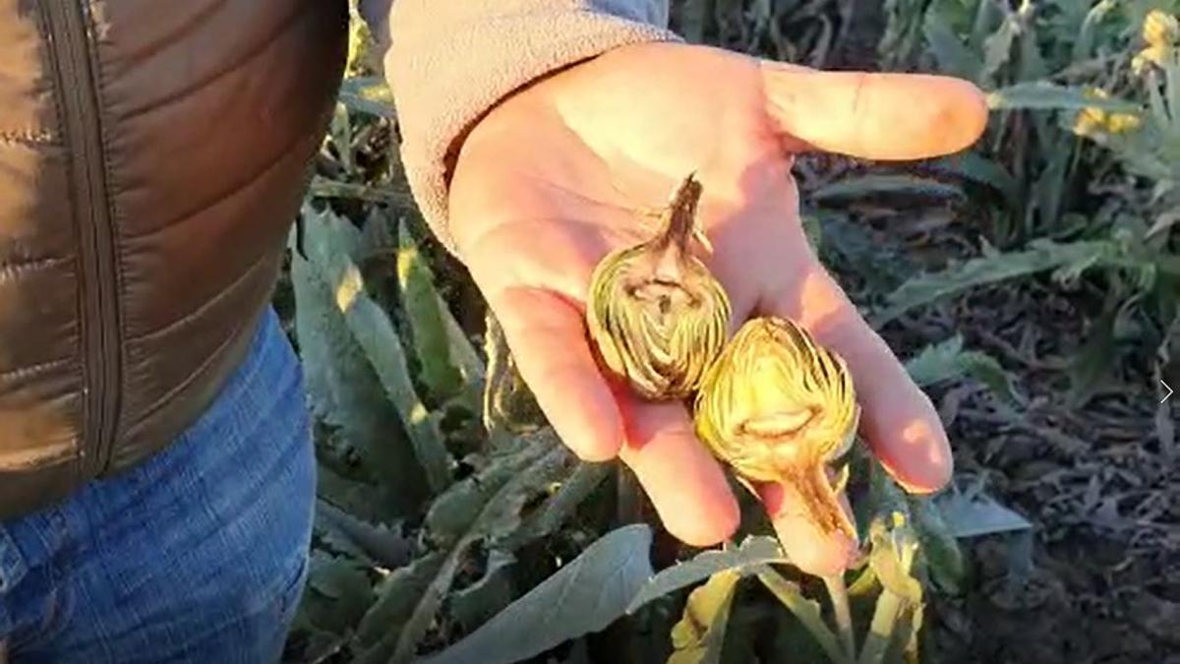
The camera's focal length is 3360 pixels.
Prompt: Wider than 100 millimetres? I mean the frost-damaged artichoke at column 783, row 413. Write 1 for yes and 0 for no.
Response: 0

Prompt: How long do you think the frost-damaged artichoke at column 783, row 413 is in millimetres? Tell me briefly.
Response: It's about 75 millimetres long.

